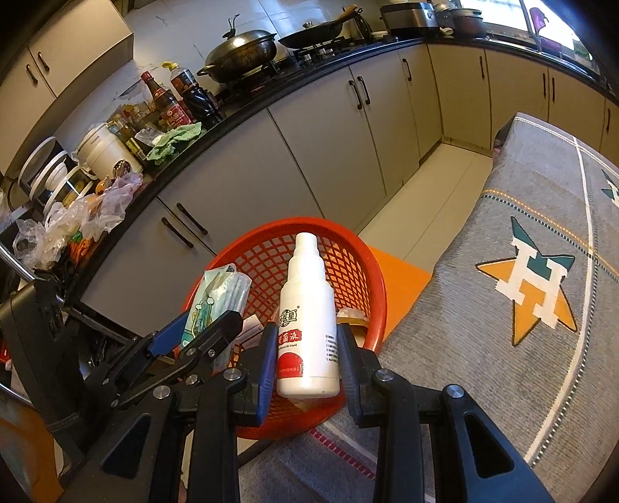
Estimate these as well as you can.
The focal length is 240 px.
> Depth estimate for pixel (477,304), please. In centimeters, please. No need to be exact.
That's 13 centimeters.
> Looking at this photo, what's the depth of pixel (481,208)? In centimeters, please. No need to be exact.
Pixel (481,208) sits about 16 centimeters away.
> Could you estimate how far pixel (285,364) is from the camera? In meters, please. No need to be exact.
The camera is 0.10 meters from pixel (285,364).
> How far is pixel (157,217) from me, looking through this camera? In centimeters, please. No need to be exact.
Maybe 53 centimeters.
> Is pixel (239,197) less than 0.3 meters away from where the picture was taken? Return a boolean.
False
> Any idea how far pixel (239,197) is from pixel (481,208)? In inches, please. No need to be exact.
I'd say 25 inches.
